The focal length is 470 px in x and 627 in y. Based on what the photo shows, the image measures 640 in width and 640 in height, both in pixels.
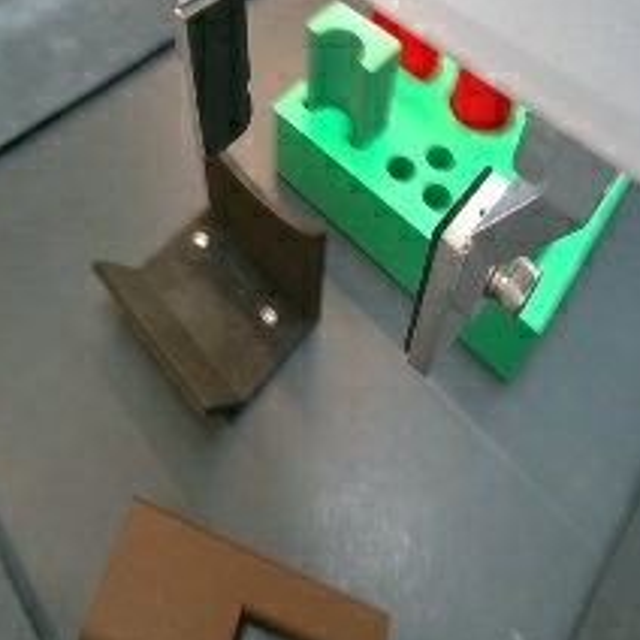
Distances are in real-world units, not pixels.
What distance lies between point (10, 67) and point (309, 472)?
37.5 centimetres

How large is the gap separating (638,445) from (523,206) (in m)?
0.293

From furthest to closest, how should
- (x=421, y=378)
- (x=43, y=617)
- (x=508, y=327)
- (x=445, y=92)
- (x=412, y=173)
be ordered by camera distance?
(x=445, y=92)
(x=412, y=173)
(x=421, y=378)
(x=508, y=327)
(x=43, y=617)

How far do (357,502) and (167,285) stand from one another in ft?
0.589

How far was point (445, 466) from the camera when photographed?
0.307 metres

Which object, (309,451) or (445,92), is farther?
(445,92)

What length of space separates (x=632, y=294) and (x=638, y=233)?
53mm

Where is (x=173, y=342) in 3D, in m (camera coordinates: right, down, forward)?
(-0.096, 0.011, 0.302)

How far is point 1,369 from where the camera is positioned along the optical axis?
316mm

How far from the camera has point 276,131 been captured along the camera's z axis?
38.5cm

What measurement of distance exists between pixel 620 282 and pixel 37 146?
502mm

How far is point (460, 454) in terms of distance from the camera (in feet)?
1.021

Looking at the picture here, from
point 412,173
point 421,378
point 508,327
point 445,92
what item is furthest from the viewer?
point 445,92

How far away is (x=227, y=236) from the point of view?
0.367 m

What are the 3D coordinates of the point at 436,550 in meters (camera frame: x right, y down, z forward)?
(0.069, 0.103, 0.284)

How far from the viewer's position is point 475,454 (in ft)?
1.023

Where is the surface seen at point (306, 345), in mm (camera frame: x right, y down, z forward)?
(-10, 14, 339)

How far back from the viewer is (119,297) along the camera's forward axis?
0.301 m

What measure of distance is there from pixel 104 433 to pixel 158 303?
7.6cm

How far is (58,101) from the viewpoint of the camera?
421 mm

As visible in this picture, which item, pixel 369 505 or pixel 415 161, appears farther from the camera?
pixel 415 161

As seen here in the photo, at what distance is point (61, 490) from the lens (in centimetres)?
28.4

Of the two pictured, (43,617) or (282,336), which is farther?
(282,336)
